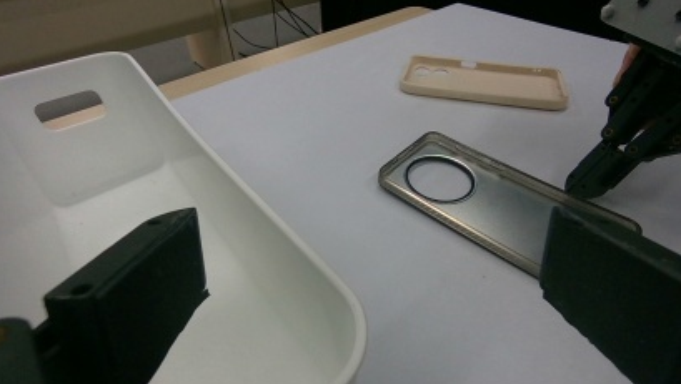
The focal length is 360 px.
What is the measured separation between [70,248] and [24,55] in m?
1.456

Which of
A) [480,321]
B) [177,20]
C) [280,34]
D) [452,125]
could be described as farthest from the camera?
[280,34]

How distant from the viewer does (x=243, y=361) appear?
188 mm

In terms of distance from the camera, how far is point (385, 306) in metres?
0.210

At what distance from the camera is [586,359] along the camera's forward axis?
0.608 feet

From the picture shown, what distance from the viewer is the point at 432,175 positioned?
0.978 ft

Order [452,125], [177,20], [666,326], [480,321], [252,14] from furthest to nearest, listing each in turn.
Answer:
[252,14] > [177,20] > [452,125] > [480,321] > [666,326]

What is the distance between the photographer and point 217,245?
24.6 cm

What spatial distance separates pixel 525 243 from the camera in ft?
0.798

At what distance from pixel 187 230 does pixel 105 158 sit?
0.248 metres

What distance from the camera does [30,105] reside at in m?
0.241

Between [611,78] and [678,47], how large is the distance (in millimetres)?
266

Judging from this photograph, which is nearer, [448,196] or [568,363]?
[568,363]

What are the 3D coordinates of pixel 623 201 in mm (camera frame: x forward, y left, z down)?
(270, -215, 8)

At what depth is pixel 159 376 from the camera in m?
0.182

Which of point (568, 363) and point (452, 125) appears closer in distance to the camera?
point (568, 363)

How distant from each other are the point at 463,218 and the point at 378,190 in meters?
0.067

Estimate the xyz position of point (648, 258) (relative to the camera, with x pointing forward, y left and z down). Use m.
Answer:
(0.063, -0.054, 0.012)

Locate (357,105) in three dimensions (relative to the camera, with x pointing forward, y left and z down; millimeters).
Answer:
(384, -18, -92)

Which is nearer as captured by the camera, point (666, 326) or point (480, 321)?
point (666, 326)

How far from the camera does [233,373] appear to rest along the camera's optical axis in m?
0.184

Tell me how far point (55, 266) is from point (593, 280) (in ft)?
0.940

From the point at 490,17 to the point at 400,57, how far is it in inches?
8.15
